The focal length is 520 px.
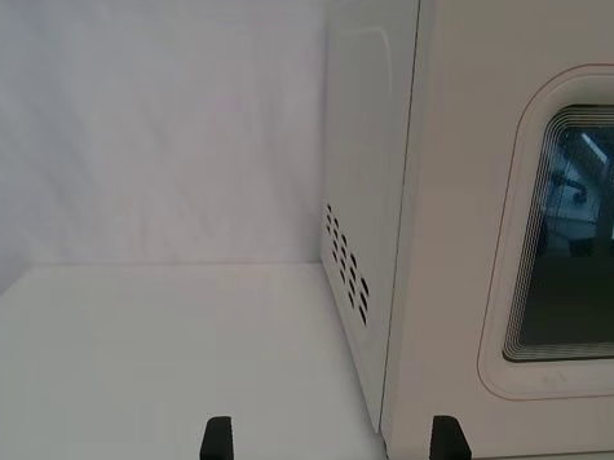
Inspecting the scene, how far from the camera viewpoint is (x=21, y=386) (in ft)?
1.11

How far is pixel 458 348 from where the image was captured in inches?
9.44

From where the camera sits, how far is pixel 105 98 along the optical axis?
0.48 metres

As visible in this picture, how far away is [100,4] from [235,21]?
0.387 ft

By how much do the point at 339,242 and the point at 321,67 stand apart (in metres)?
0.18

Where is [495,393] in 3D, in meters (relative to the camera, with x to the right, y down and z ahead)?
(0.094, 0.082, 0.252)

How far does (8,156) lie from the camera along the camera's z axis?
49.3 cm

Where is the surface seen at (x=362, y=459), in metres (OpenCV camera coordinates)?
(0.032, 0.132, 0.288)

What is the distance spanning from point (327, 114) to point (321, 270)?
0.16 metres

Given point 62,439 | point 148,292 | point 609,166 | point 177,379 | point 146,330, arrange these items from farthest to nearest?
point 148,292, point 146,330, point 177,379, point 62,439, point 609,166

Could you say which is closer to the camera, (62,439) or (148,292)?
(62,439)

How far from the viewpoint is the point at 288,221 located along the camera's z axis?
541 millimetres

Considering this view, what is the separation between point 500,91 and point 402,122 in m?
0.04

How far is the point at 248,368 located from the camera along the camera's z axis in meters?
0.37

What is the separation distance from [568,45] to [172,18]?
1.194ft

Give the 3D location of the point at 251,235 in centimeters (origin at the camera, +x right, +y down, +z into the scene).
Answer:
(-5.9, 0.7, 54.3)

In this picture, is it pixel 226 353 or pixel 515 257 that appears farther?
pixel 226 353

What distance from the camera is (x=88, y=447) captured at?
0.29m

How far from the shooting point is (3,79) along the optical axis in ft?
1.54

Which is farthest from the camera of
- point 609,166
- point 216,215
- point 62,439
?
point 216,215

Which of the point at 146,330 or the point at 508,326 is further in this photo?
the point at 146,330

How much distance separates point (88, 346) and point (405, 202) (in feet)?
0.94

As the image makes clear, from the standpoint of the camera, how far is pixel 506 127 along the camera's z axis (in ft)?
0.67
